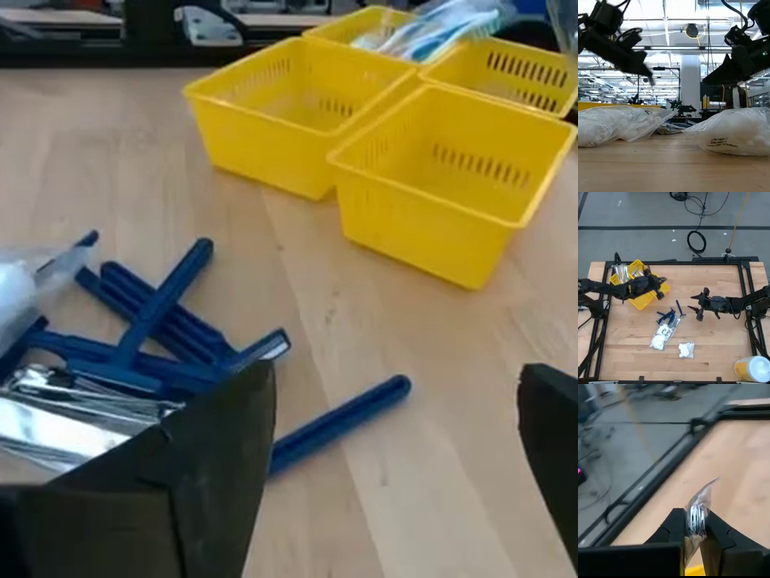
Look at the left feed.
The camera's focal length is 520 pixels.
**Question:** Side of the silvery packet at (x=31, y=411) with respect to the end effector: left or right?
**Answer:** Left.

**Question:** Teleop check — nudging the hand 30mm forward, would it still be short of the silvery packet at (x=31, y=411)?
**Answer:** Yes.

